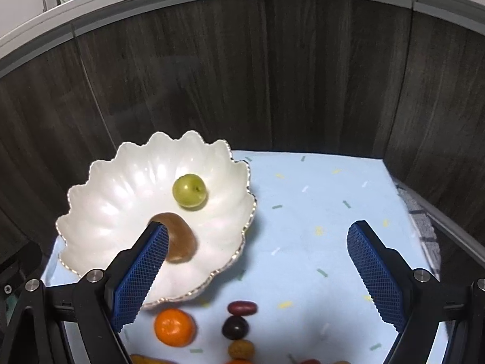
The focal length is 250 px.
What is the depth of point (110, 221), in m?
0.328
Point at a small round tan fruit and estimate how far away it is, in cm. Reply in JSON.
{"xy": [241, 349], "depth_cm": 18.9}
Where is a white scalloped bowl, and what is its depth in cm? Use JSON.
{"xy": [124, 190], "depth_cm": 36.7}
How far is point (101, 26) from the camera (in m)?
0.372
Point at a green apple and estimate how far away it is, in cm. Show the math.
Pixel: (189, 190)
Edge pixels: (174, 198), (204, 184)
Size in pixels = √((204 - 174)² + (198 - 184)²) = 33 px
Real size ≈ 4.6 cm
Distance = focal length × real size / size in pixels = 250 × 4.6 / 33 = 34.8 cm
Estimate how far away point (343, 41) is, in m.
0.405
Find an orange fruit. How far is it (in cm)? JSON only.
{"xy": [173, 325], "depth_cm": 20.0}
